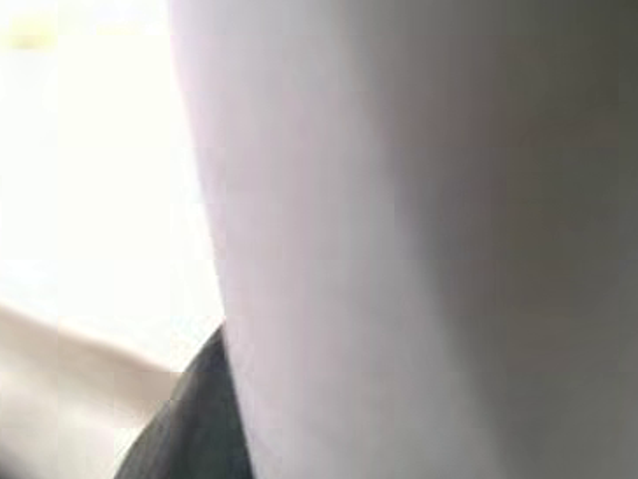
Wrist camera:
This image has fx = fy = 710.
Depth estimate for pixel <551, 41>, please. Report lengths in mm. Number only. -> 41
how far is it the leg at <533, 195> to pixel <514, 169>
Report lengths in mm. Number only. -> 2
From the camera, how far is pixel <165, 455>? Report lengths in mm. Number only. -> 63
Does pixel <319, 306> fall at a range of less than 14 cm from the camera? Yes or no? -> yes
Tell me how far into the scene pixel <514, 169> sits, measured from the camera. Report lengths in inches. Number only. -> 2
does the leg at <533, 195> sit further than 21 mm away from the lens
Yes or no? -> yes
